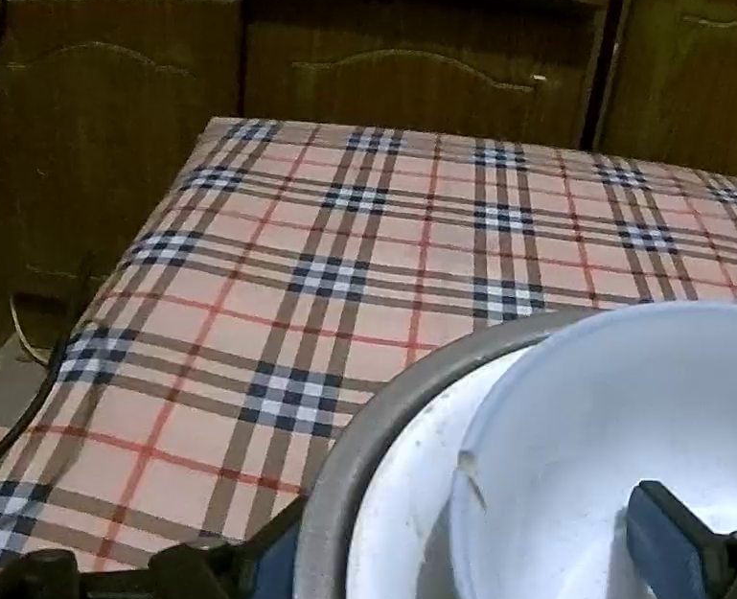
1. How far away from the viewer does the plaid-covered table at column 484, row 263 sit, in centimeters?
42.5 centimeters, roughly.
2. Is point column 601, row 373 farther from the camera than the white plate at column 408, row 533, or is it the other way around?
point column 601, row 373
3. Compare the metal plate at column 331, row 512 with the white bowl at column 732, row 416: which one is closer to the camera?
The metal plate is nearer.
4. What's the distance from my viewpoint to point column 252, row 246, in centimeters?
About 41.3 centimeters.
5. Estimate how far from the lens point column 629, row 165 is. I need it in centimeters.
It's roughly 57.4 centimeters from the lens.
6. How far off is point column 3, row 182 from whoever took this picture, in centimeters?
Looks like 87.1 centimeters.
